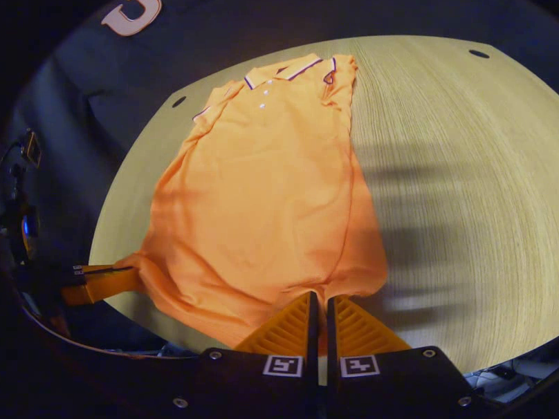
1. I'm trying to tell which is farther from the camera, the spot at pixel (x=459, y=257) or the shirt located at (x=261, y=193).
The shirt located at (x=261, y=193), by depth.
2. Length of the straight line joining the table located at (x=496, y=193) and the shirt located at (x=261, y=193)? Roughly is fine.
Roughly 247 mm.
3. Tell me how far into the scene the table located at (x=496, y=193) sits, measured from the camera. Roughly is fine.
Maybe 135 mm.
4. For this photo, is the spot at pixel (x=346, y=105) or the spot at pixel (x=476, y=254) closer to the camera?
That's the spot at pixel (x=476, y=254).
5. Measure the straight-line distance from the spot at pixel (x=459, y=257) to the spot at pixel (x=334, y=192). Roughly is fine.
Straight line: 134 mm.
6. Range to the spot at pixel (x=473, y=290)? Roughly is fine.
Around 116 mm.
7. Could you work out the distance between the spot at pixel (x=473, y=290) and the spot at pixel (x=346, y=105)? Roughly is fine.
My estimate is 281 mm.
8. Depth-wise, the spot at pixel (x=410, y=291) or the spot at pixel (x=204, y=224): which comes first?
Should be the spot at pixel (x=410, y=291).
